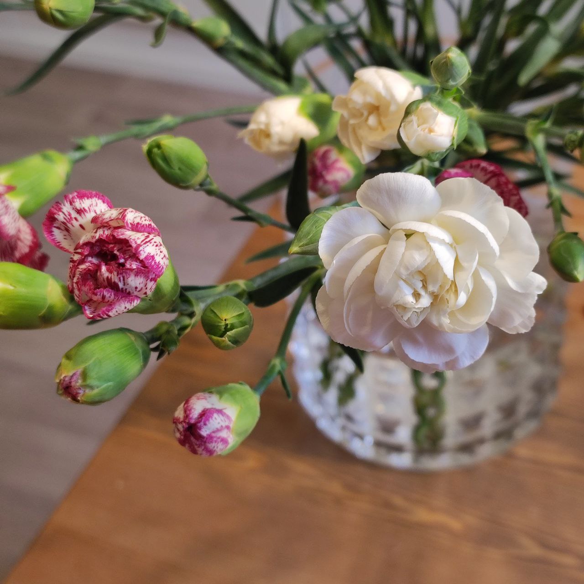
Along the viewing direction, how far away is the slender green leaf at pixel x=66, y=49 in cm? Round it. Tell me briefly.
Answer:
Roughly 28 cm from the viewpoint.
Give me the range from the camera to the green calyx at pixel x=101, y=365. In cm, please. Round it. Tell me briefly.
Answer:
Its depth is about 21 cm.
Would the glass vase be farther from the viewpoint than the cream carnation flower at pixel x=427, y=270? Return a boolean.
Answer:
True
